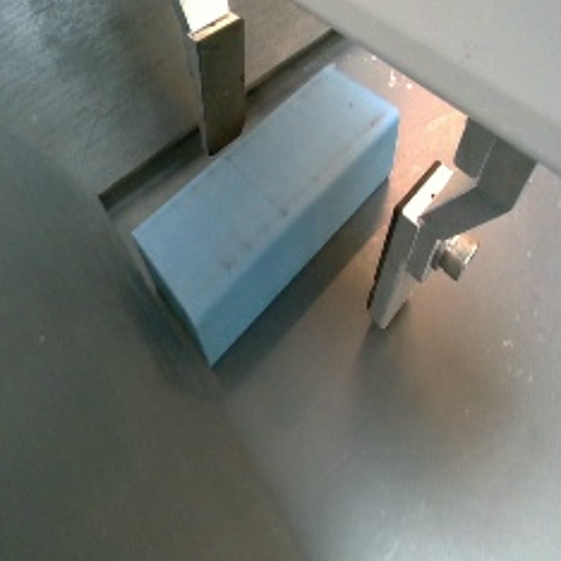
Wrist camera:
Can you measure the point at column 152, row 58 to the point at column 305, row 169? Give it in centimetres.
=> approximately 9.0 cm
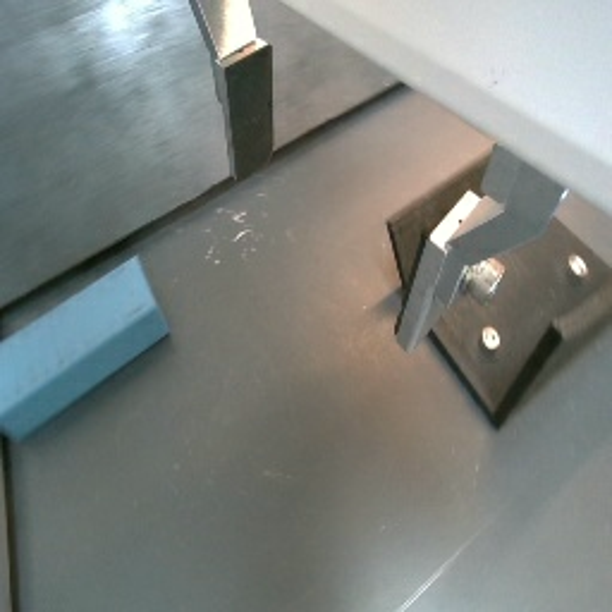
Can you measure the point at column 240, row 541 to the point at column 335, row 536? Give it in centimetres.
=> approximately 4.9 cm
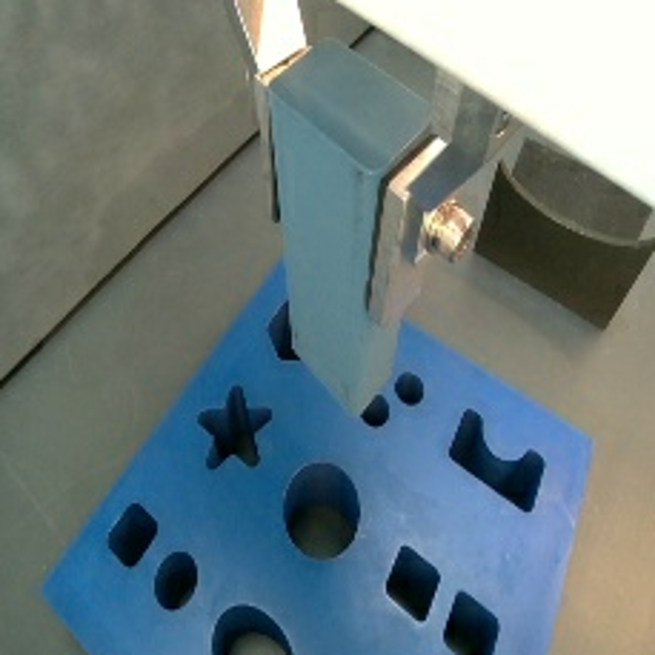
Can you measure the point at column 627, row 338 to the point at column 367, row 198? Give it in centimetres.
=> approximately 35.4 cm
